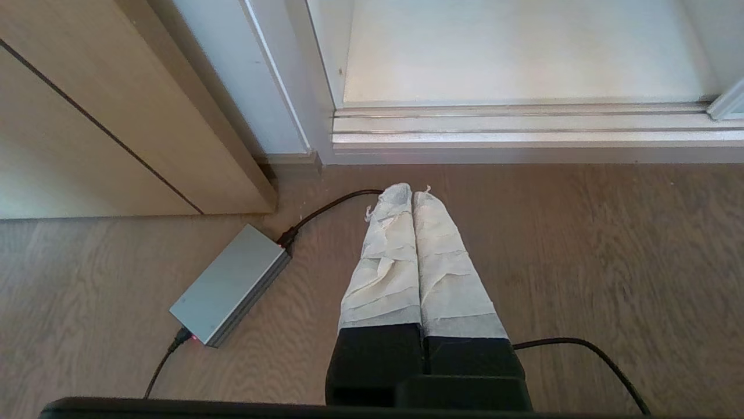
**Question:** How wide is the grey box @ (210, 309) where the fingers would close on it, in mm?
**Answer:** Looks like 108 mm.

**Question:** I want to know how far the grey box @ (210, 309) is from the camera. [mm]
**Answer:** Depth: 660 mm.

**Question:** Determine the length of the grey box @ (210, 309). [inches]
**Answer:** I'd put the grey box @ (210, 309) at 8.0 in.

